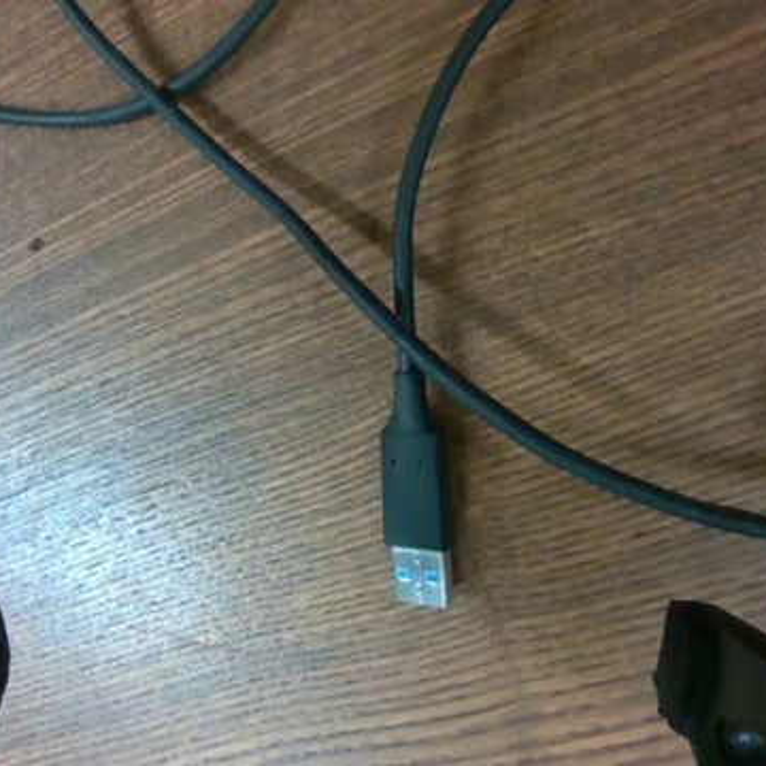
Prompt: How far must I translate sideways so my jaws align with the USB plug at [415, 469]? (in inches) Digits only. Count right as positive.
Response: 0.6

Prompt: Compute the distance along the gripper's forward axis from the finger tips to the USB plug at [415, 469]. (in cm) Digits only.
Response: 5.0

